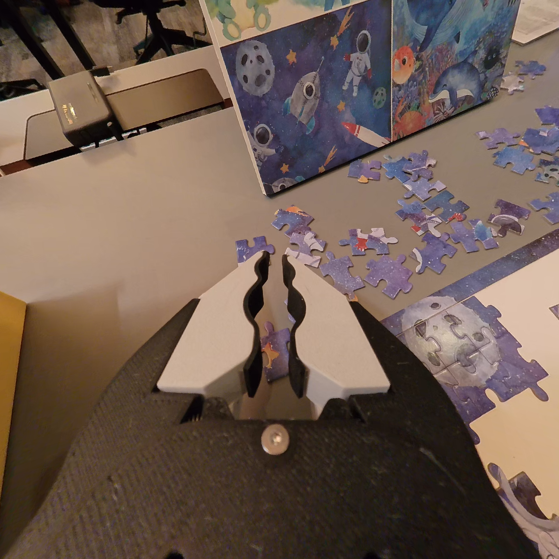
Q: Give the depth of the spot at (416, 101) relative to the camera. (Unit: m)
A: About 0.241m.
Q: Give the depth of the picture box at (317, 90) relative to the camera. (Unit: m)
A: About 0.202m.
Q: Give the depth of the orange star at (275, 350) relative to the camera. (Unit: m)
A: About 0.173m.
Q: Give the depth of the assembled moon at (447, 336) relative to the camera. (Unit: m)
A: About 0.169m.
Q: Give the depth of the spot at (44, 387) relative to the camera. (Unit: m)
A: About 0.171m.
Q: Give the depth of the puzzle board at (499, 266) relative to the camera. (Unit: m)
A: About 0.189m.
